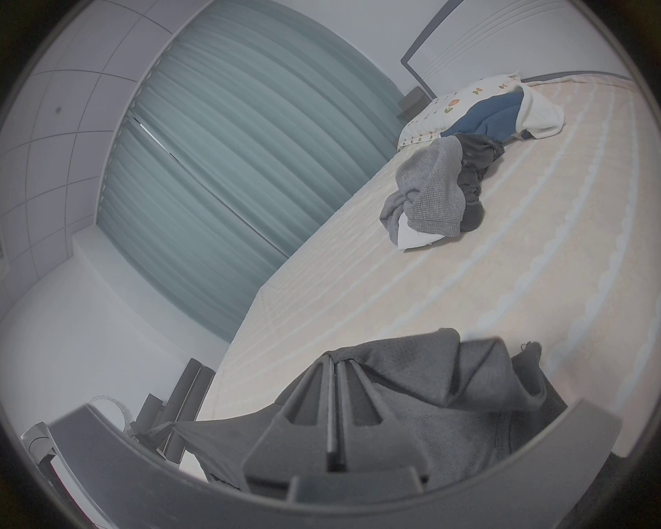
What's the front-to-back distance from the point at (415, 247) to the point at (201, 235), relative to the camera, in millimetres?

1198

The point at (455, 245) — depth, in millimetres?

239

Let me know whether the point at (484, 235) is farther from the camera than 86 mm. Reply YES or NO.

YES

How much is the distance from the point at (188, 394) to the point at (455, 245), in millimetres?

2510

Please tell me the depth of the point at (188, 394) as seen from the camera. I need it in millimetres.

1340

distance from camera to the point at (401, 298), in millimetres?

260

